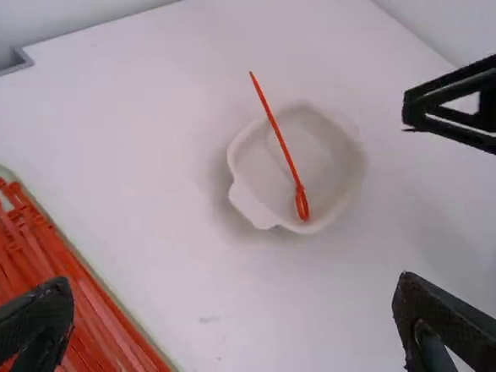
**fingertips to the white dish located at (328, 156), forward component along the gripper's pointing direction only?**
35.6 cm

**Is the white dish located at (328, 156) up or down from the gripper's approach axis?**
down

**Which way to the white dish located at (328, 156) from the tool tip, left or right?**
right

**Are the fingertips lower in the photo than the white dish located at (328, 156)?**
yes

